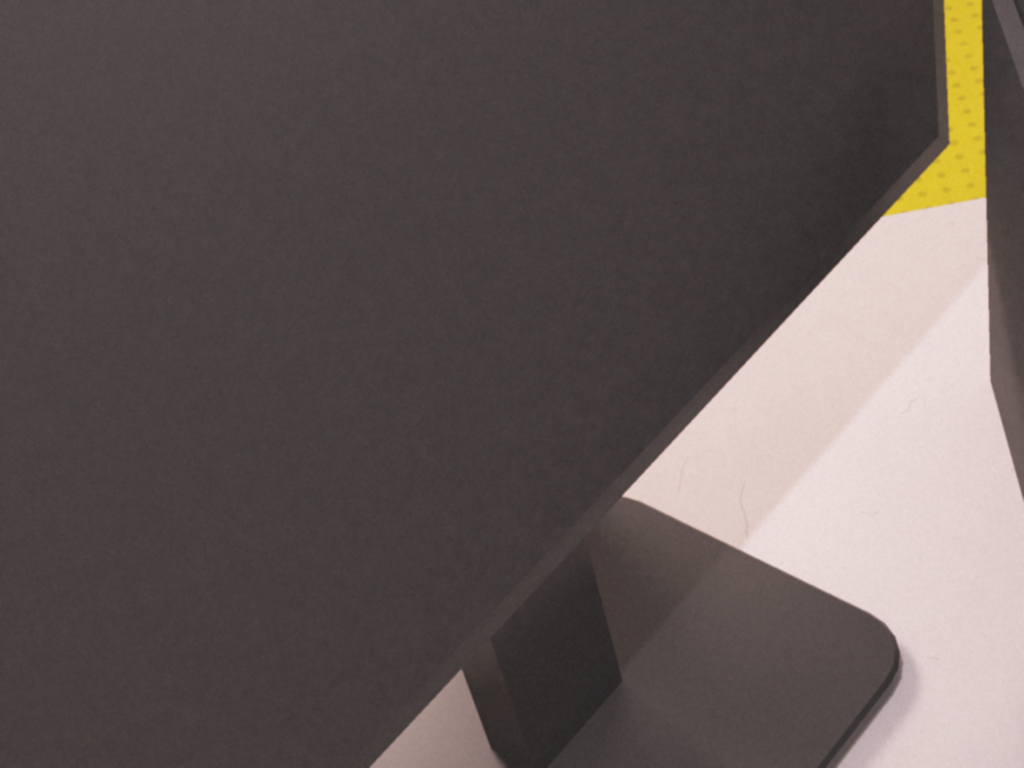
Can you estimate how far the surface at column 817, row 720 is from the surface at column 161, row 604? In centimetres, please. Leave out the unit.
30.8
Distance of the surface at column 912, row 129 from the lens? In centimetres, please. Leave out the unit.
73.7
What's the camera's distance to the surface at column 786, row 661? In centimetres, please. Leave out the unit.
72.7
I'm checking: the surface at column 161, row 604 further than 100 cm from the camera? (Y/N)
N
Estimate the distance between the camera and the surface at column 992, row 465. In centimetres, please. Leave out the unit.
79.1
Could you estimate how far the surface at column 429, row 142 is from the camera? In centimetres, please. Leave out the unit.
51.3
